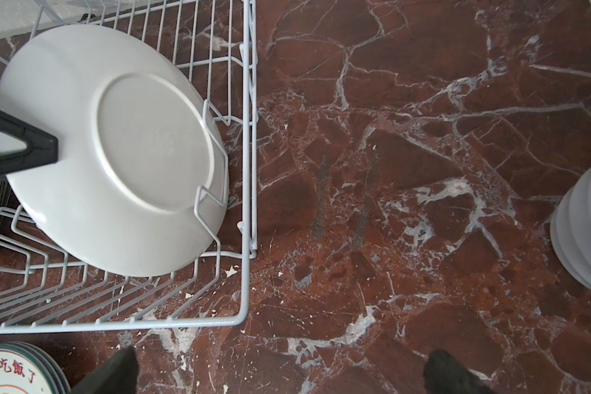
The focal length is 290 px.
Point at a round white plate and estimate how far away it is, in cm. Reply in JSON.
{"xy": [90, 84], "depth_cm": 20.4}
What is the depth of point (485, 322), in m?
0.247
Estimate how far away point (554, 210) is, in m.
0.259
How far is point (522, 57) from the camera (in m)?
0.315
